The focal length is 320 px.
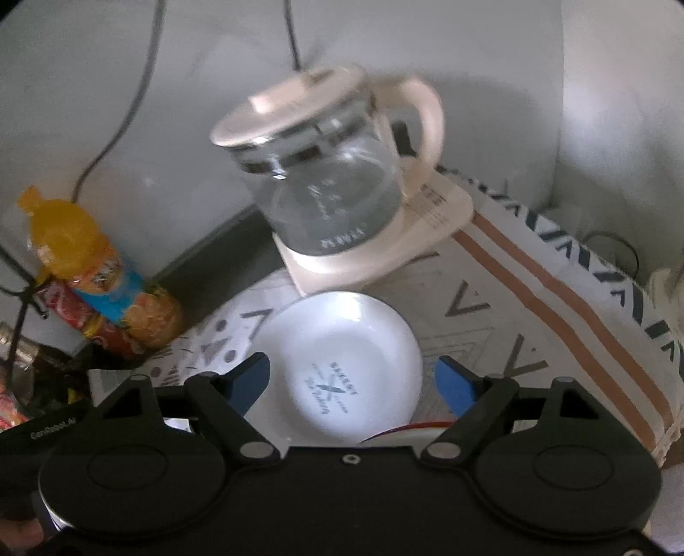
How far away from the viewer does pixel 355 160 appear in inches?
10.19

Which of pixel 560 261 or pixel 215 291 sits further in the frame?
pixel 215 291

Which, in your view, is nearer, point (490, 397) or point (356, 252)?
point (490, 397)

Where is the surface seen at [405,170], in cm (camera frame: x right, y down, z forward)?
(6.3, -13.0, 35.2)

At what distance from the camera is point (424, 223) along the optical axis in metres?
0.346

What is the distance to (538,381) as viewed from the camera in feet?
0.766

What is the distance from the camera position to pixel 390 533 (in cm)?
3.7

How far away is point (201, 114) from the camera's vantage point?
0.318 m

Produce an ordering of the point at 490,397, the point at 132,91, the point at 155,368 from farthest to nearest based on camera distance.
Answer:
the point at 155,368 → the point at 132,91 → the point at 490,397

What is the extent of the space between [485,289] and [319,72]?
27.7cm

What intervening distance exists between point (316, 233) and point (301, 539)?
272 millimetres

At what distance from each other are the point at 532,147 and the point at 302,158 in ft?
2.382

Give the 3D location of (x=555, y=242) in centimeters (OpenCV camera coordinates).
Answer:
(23.0, -4.5, 30.5)

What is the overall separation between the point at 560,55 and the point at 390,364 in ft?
2.742

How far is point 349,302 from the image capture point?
0.310 metres

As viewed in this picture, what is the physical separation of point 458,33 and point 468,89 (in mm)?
116

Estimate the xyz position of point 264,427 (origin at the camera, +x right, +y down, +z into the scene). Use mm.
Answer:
(-82, 138, 273)

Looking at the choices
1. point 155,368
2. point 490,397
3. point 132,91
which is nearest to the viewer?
point 490,397

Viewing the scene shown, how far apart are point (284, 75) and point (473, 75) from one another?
0.355 meters

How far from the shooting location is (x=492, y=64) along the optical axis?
463 millimetres

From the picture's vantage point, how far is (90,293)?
282 mm

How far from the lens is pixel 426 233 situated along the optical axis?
0.337m

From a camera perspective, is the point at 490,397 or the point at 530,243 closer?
the point at 490,397
